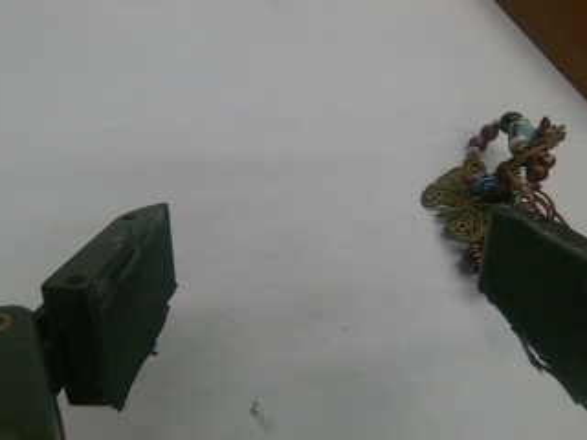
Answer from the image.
(1) distance from camera to pixel [411, 376]? Measure in cm. Format: JSON
Solution: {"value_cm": 12.3}
(2) Find the distance between pixel [11, 43] and the camera. Measure in cm. Format: JSON
Solution: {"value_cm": 17.1}
(3) So is pixel [193, 266] further from the camera than 23 cm, would you say? Format: JSON
Solution: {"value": false}
(4) what depth is pixel [540, 138] at
Measure in cm. Format: JSON
Solution: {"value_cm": 15.4}
(5) How far is pixel [85, 371] from where the picture was taken? Measure in cm. Format: JSON
Solution: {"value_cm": 6.3}
(6) Tell me the distance between the camera and pixel [444, 83]. Measure in cm. Format: JSON
Solution: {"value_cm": 21.8}
